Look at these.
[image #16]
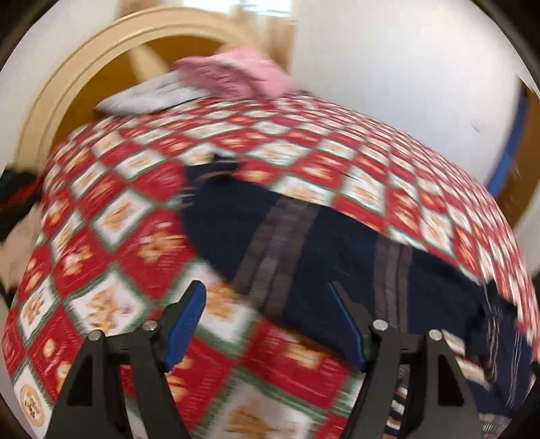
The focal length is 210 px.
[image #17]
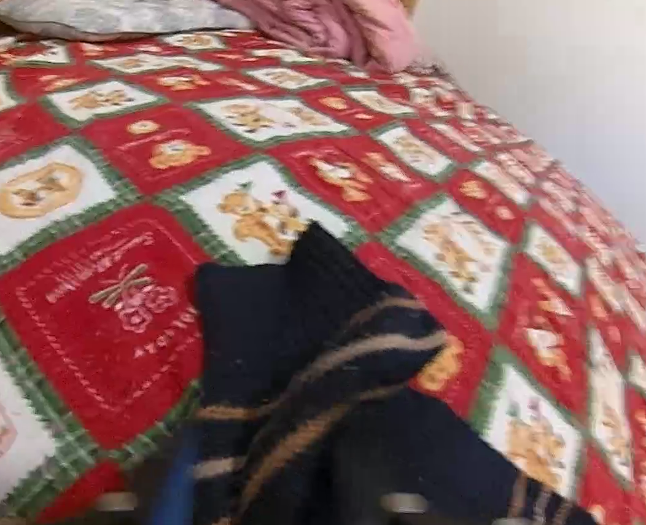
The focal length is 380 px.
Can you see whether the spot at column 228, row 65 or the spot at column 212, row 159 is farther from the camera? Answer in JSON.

{"estimate": "spot at column 228, row 65"}

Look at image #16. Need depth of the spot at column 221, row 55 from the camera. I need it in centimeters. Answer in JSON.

{"estimate_cm": 74.5}

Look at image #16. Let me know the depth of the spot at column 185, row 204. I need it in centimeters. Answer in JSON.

{"estimate_cm": 26.0}

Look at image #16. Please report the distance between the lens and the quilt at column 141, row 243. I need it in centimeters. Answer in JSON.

{"estimate_cm": 22.3}

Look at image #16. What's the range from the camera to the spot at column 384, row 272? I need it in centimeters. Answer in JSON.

{"estimate_cm": 22.0}

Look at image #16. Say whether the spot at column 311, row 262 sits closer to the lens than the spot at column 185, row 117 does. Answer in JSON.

{"estimate": true}

